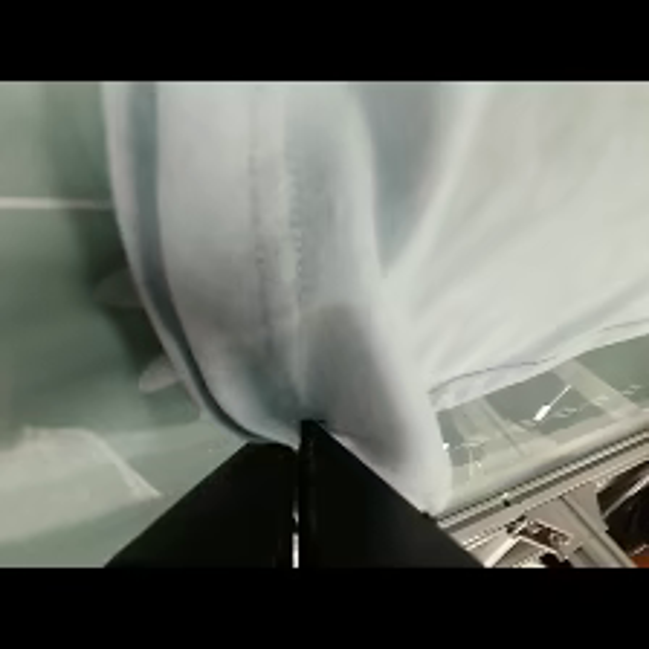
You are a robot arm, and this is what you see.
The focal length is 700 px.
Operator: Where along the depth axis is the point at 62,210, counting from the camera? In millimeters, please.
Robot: 95mm.
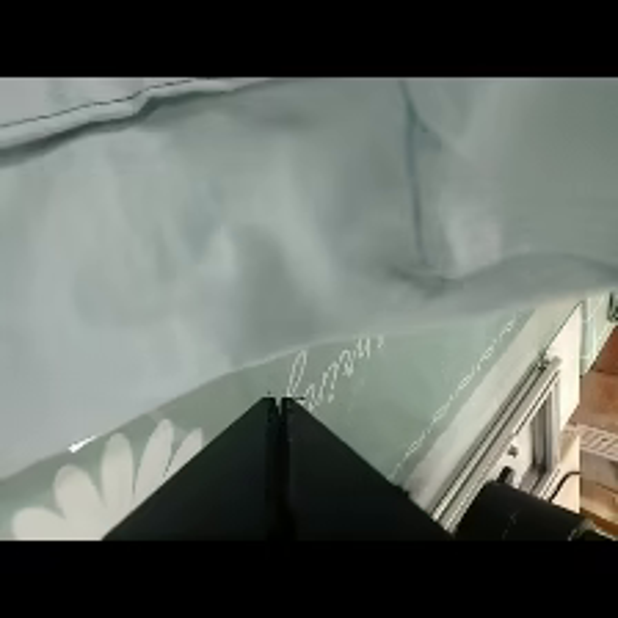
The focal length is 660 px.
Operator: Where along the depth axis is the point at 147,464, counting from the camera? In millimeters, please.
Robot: 262mm.
